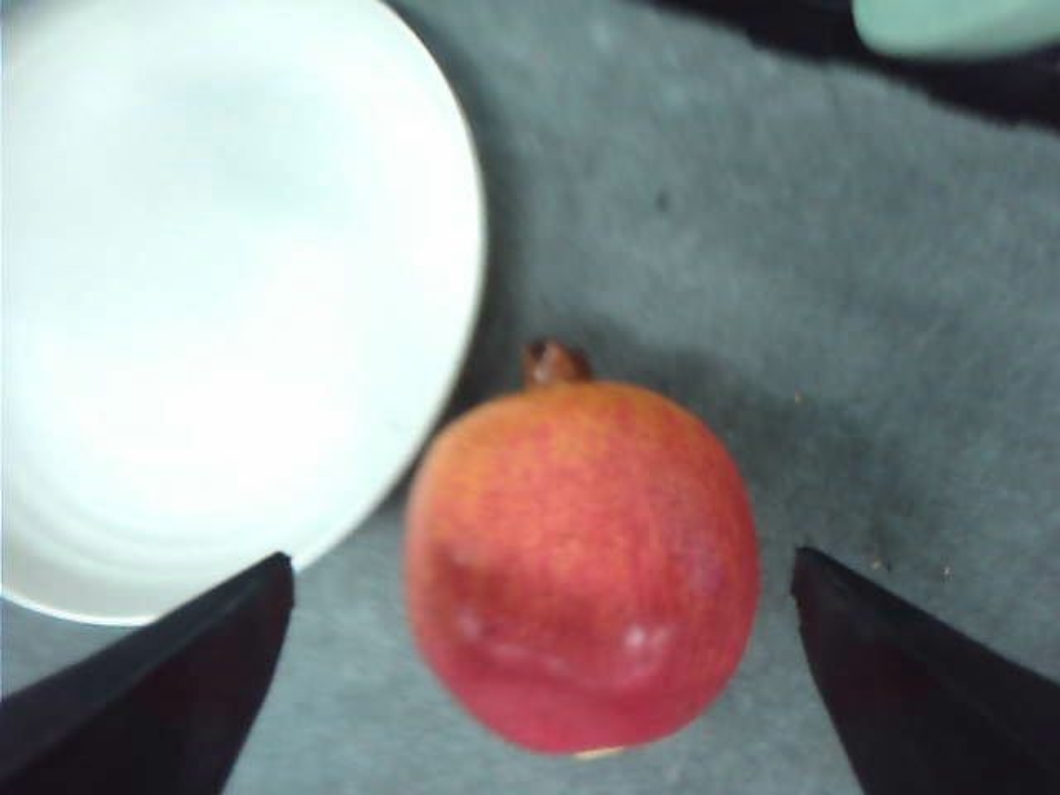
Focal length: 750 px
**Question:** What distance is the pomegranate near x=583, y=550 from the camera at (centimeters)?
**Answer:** about 13.2 cm

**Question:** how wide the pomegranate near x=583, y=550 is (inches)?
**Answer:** about 3.0 in

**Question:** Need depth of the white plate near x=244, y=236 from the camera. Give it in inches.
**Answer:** about 9.3 in

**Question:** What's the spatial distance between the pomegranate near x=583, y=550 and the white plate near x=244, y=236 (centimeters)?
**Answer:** about 16.6 cm

